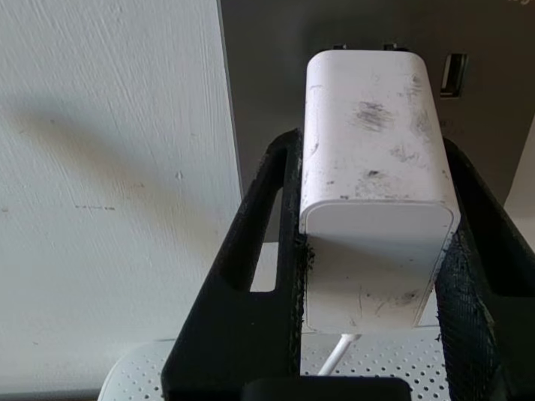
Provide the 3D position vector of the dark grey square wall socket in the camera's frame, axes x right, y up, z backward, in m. 0.037, 0.037, -0.118
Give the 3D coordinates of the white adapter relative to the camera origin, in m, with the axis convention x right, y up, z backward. 0.010, -0.005, -0.090
